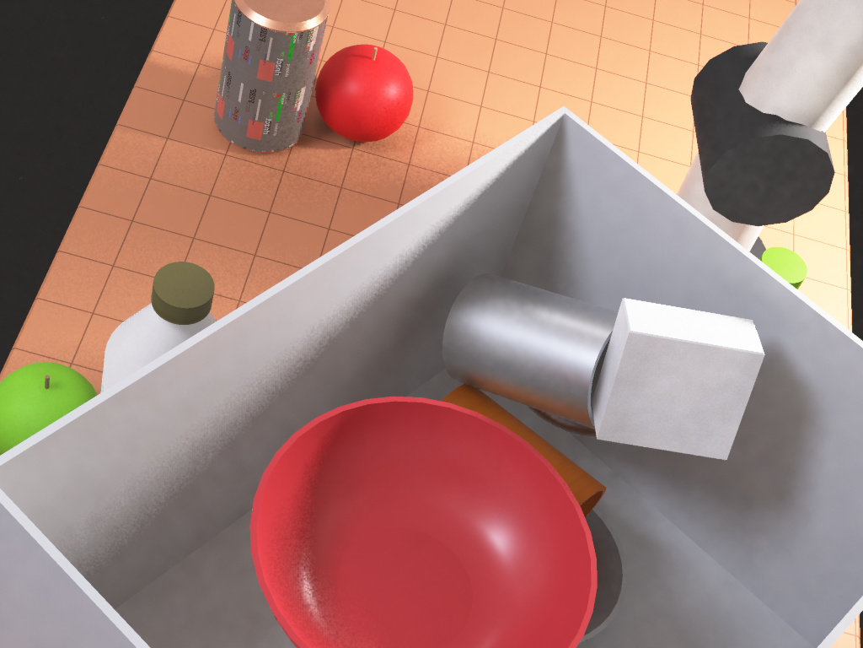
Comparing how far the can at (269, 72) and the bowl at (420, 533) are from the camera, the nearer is the bowl.
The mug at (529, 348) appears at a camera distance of 830 mm.
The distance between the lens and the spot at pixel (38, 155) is 2238 mm.
